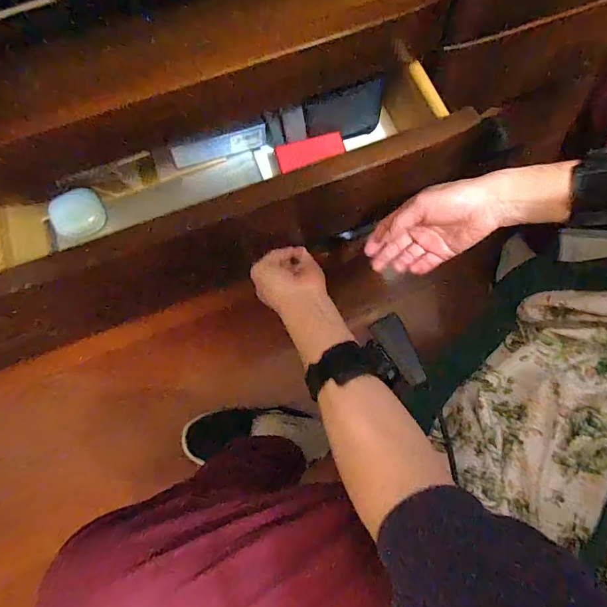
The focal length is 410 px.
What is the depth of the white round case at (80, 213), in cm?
47.6
